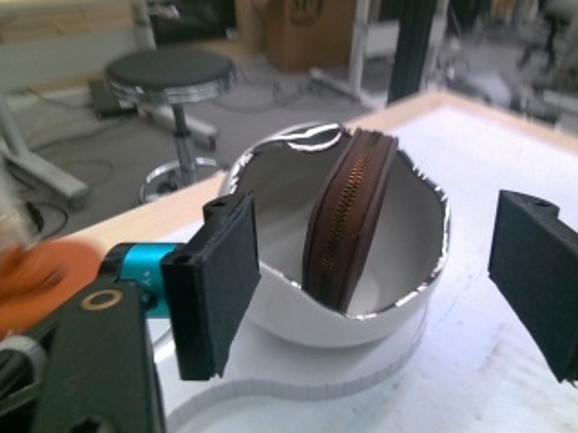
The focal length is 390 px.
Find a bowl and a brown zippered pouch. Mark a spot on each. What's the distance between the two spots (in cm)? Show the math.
Bowl: pixel (359, 330), depth ≈ 19.2 cm
Brown zippered pouch: pixel (346, 220), depth ≈ 18.0 cm
Offset in the image plane ≈ 5.5 cm
Depth offset = 19.2 − 18.0 = 1.2 cm
Straight-line distance = √(offset in the image plane² + depth offset²) = √(5.5² + 1.2²) = 5.6 cm
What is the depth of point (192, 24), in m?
2.323
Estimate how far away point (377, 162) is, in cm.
19.6
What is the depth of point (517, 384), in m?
0.237
